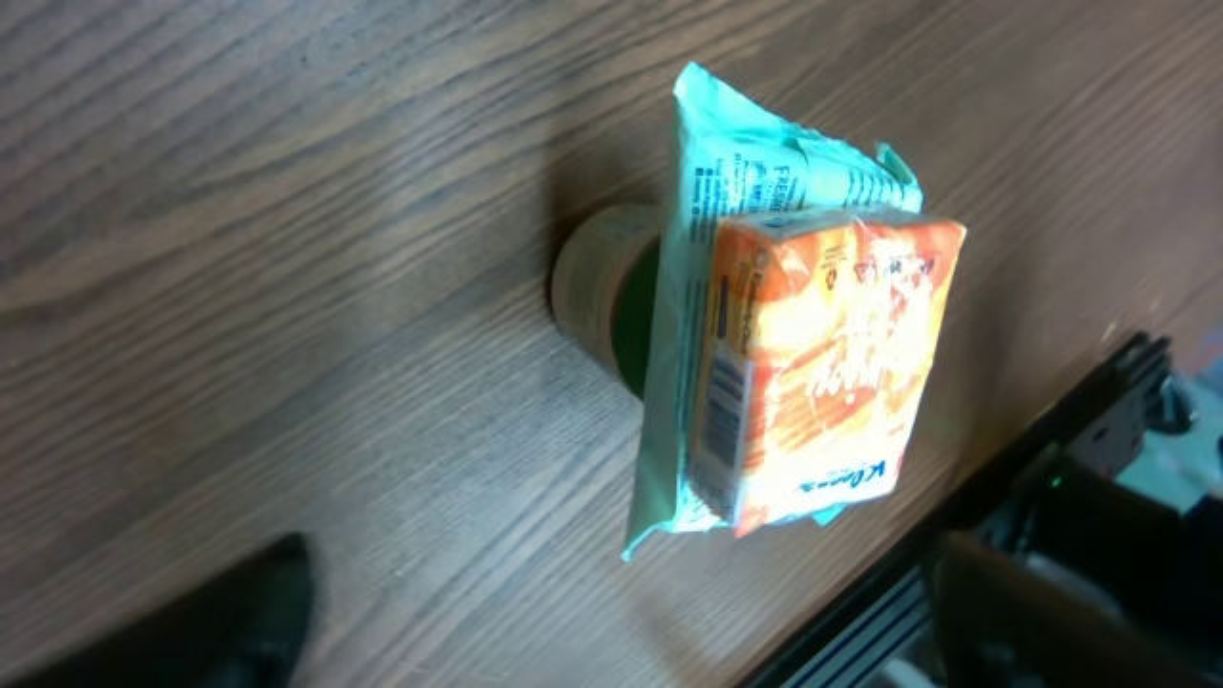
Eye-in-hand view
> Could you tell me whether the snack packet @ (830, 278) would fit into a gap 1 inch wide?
no
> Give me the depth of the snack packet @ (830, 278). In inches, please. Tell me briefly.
The snack packet @ (830, 278) sits about 5.1 inches away.
